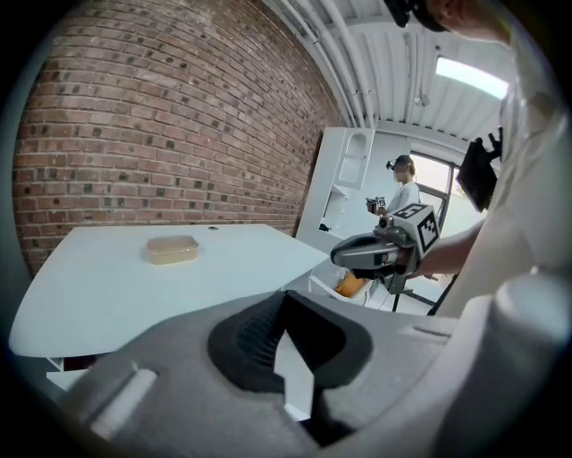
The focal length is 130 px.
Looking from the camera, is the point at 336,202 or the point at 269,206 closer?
the point at 269,206

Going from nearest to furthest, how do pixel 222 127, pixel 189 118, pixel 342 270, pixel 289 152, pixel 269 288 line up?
1. pixel 269 288
2. pixel 189 118
3. pixel 222 127
4. pixel 289 152
5. pixel 342 270

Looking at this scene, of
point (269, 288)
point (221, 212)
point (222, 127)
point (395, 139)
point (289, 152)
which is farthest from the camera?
point (395, 139)

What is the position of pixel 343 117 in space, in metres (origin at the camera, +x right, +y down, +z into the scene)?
(0.942, -1.795, 1.738)

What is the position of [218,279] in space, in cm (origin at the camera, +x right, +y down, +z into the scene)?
(-20.2, 15.6, 36.6)

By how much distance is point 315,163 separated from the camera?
1528mm

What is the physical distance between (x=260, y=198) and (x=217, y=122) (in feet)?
2.006

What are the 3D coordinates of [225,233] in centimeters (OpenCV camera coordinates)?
(-33.4, 3.5, 71.4)

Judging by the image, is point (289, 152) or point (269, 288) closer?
point (269, 288)

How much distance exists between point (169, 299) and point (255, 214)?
2.913ft

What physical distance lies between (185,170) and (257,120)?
0.581 metres

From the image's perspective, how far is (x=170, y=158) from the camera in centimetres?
49.2

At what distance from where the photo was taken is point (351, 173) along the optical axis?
1234 mm

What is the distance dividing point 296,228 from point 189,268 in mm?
1420

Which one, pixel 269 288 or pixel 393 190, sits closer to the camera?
pixel 269 288

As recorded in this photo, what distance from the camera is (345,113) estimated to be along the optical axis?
1.638 meters

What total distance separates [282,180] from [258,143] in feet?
1.345

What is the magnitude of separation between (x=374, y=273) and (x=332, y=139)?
1545 millimetres

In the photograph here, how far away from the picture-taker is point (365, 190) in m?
2.248

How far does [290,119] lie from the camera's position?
38.73 inches

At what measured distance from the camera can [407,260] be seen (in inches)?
6.74

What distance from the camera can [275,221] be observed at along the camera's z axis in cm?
132.3

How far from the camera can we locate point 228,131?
66.0 centimetres
